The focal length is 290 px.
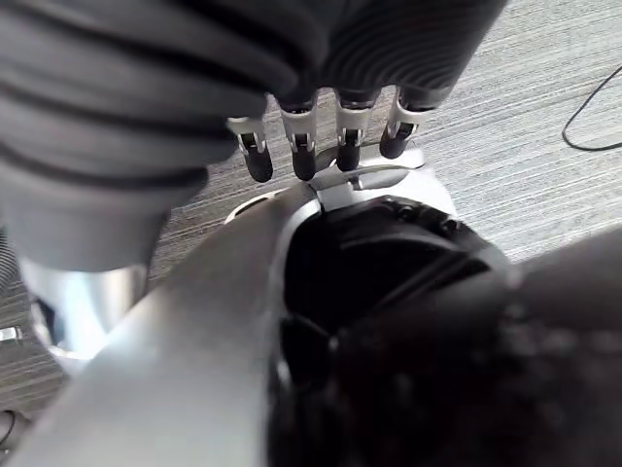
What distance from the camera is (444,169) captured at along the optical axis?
2.093 feet

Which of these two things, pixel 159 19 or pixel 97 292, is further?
pixel 97 292

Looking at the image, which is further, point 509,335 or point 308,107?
point 308,107

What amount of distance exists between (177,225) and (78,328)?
59.8 cm

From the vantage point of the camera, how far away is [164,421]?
0.123ft

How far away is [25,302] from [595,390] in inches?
37.80

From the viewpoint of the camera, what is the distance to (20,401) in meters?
0.758

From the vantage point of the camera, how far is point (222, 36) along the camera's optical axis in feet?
0.123

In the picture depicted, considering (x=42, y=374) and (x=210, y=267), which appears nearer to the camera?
(x=210, y=267)

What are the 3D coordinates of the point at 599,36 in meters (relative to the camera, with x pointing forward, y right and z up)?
(0.579, 0.610, 0.430)

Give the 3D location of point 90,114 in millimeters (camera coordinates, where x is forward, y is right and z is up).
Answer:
(38, -28, 17)

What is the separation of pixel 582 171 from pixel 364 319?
2.846 feet

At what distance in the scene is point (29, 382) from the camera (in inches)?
29.35

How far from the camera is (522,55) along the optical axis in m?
0.587

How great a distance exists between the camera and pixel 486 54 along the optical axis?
0.585 meters

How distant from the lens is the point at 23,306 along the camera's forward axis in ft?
2.265

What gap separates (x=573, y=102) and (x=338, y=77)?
0.825 meters

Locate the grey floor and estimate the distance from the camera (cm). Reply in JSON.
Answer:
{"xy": [545, 96], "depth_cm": 60.7}
